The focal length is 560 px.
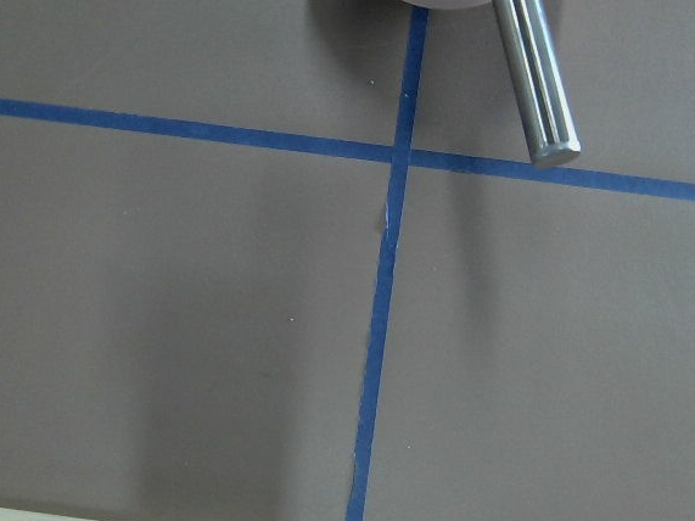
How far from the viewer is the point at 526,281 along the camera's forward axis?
0.332 meters

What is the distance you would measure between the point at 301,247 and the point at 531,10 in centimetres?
17.3

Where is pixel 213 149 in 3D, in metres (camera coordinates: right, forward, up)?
(-0.080, 0.337, 0.066)

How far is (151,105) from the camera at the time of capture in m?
0.338

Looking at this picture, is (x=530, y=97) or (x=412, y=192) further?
(x=412, y=192)

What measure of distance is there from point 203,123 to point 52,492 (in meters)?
0.236

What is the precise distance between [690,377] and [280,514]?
0.833 ft

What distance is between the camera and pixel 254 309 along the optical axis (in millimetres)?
333

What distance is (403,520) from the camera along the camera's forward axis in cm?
32.6

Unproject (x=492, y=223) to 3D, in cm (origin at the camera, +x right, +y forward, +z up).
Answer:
(8.6, 33.3, 2.2)

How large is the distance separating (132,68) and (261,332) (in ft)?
0.578

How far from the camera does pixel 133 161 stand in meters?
0.337

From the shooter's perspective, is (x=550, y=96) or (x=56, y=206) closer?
(x=550, y=96)

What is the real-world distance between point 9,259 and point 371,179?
221mm

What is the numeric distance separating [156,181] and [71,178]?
0.051m

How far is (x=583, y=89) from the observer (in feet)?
1.102

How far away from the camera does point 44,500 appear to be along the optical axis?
32.9cm

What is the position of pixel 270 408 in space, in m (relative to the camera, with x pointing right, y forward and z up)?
(-0.045, 0.330, -0.087)

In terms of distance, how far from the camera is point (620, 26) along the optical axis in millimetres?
338

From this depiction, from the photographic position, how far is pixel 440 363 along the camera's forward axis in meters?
0.330

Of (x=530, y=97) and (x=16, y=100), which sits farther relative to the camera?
(x=16, y=100)
